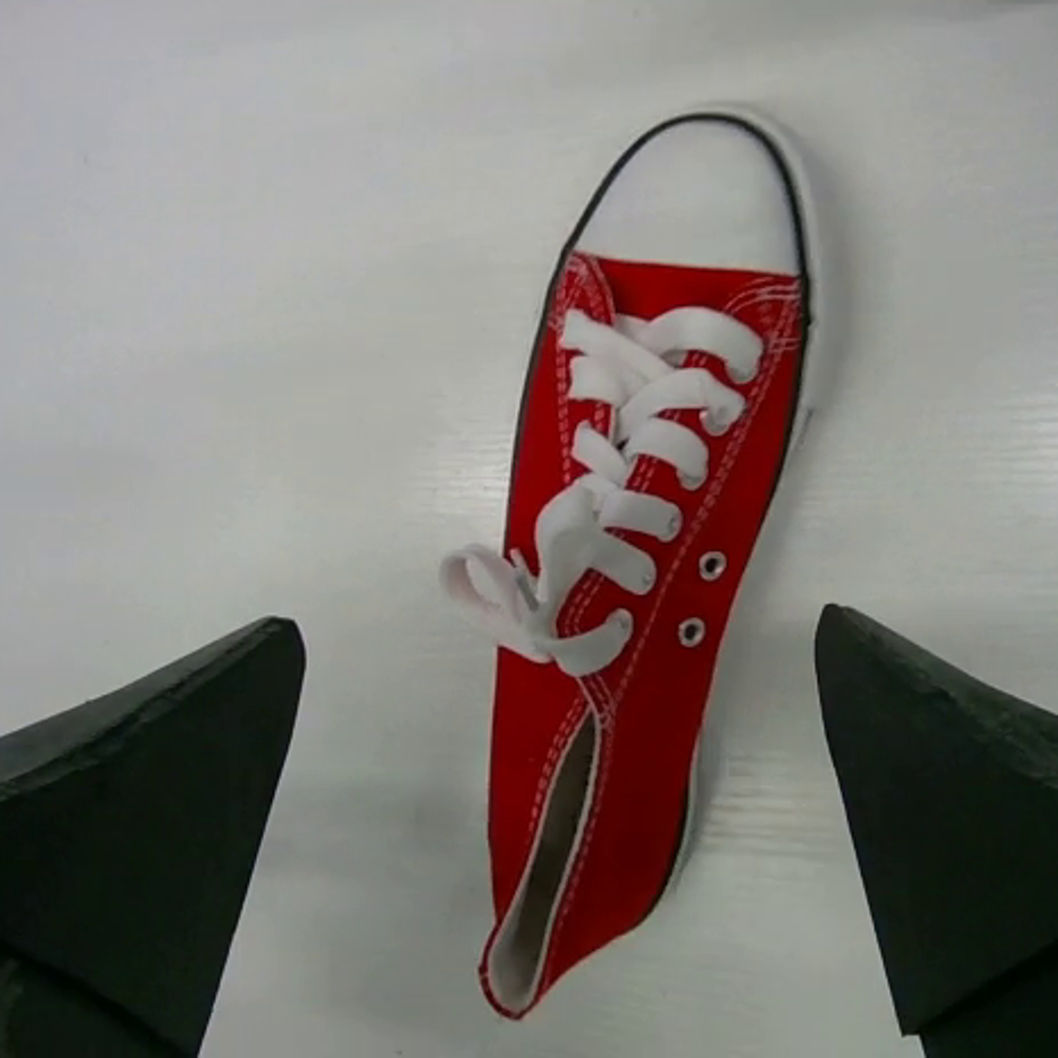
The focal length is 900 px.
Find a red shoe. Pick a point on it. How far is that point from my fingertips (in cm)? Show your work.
Where the fingertips would meet: at (556, 635), depth ≈ 14.9 cm
Red shoe: at (661, 416), depth ≈ 23.3 cm
Forward = object depth - fingertip depth = 23.3 - 14.9 = 8.4 cm
Right of the fingertips ≈ 2.4 cm
Down from the fingertips ≈ -4.6 cm
Straight-line distance = √(forward² + right² + down²) = √(8.4² + 2.4² + (-4.6)²) = 9.9 cm
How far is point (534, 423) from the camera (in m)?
0.27
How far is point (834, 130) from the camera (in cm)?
27.2
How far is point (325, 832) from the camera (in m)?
0.33
